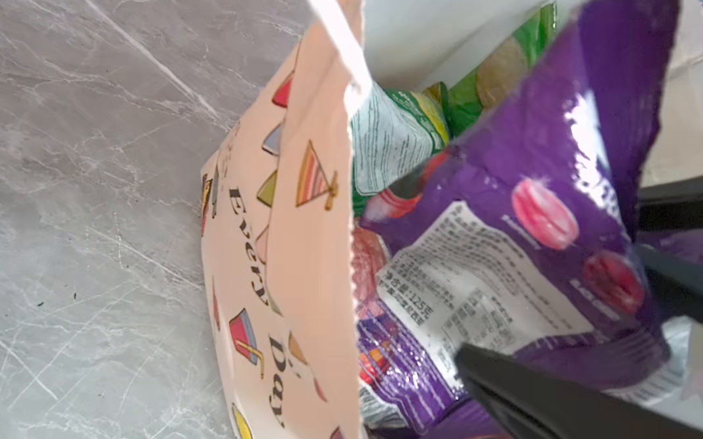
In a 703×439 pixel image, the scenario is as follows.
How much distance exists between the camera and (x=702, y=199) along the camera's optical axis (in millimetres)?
98

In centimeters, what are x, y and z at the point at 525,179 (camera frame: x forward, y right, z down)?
(10.2, 4.1, -0.9)

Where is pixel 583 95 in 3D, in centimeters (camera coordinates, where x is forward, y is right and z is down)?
(9.0, 4.8, -2.4)

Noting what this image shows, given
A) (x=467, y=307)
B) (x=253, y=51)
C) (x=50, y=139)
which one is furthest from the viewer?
(x=253, y=51)

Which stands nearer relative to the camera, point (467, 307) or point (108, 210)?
point (467, 307)

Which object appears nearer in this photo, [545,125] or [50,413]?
[545,125]

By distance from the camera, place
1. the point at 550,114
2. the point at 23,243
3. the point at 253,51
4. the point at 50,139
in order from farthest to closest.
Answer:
the point at 253,51
the point at 50,139
the point at 23,243
the point at 550,114

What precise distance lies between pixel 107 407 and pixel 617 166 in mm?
328

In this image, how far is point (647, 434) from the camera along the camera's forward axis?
67 millimetres

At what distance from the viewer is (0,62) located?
35.1 cm

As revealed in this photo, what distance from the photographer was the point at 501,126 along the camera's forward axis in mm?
103

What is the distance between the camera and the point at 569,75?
0.293 feet

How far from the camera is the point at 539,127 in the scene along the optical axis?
9.6 cm

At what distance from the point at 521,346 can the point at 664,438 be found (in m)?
0.07

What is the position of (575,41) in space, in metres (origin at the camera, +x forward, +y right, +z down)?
(0.087, 0.045, -0.033)

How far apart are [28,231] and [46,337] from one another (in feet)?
0.23

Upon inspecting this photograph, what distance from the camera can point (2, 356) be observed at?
0.29m

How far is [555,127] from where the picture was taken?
0.09 metres

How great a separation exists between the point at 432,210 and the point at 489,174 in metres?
0.02

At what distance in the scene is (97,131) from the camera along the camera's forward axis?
1.163 ft

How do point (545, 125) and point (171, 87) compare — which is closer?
point (545, 125)

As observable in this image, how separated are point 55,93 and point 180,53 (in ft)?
0.32

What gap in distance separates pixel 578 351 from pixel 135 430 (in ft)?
0.96
